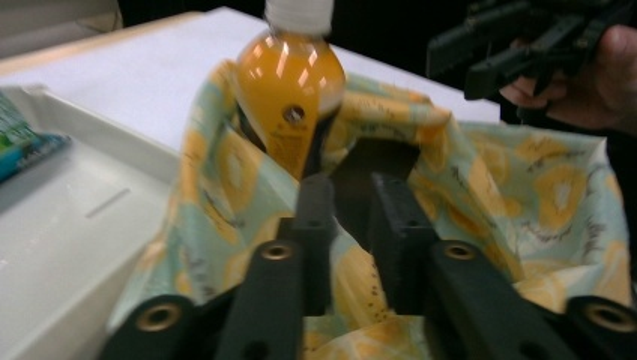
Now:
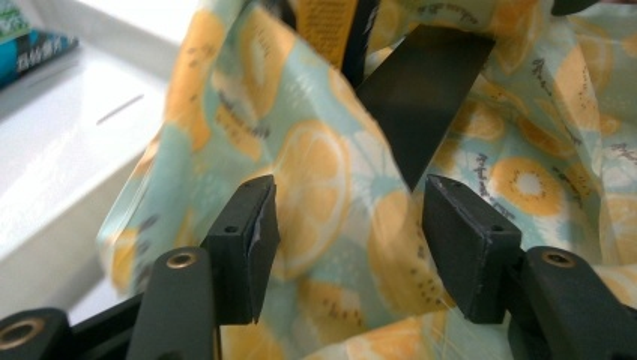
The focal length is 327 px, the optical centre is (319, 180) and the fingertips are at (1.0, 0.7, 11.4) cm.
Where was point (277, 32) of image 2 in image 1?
[249, 150]
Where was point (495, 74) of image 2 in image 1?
[425, 171]
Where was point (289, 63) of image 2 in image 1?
[261, 172]
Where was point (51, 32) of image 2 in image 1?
[49, 134]
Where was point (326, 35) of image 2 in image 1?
[288, 160]
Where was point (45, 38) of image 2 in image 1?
[44, 140]
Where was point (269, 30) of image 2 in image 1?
[243, 148]
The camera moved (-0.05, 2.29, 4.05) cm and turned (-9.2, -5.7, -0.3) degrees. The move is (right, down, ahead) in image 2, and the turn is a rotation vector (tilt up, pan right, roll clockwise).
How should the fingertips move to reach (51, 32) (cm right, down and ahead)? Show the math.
Match in image 1: (49, 134)
Lens distortion: small
Without the rotation = (49, 134) rotated by (9.2, 5.7, 0.3) degrees = (92, 83)
Disparity in y = 83 - 32 = 51 px
Pixels from centre = 83 - 180 = -97 px
Depth = (focal length × move down - pixels from centre × move ahead) / disparity = (327 × 2.29 - (-97) × 4.05) / 51 = (748.83 - (-392.85)) / 51 = 1141.68 / 51 = 22.4 cm
Right of the camera ≈ -18.5 cm
Down from the camera ≈ -10.3 cm
From the fingertips = (right, down, depth) - fingertips = (-18.5, -10.3, 22.4) - (1.0, 0.7, 11.4) = (-19.5, -11.0, 11.0) cm
Between the fingers? no
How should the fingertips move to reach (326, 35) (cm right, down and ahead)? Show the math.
Match in image 1: (288, 160)
Lens distortion: small
Without the rotation = (288, 160) rotated by (9.2, 5.7, 0.3) degrees = (321, 106)
Disparity in y = 106 - 35 = 71 px
Pixels from centre = 106 - 180 = -74 px
Depth = (focal length × move down - pixels from centre × move ahead) / disparity = (327 × 2.29 - (-74) × 4.05) / 71 = (748.83 - (-299.7)) / 71 = 1048.53 / 71 = 14.8 cm
Right of the camera = (x - centre x) × depth / focal length = (326 - 319) × 14.8 / 327 = 0.3 cm
Down from the camera = (y - centre y) × depth / focal length = (35 - 180) × 14.8 / 327 = -6.6 cm
From the fingertips = (right, down, depth) - fingertips = (0.3, -6.6, 14.8) - (1.0, 0.7, 11.4) = (-0.7, -7.3, 3.4) cm
Between the fingers? no
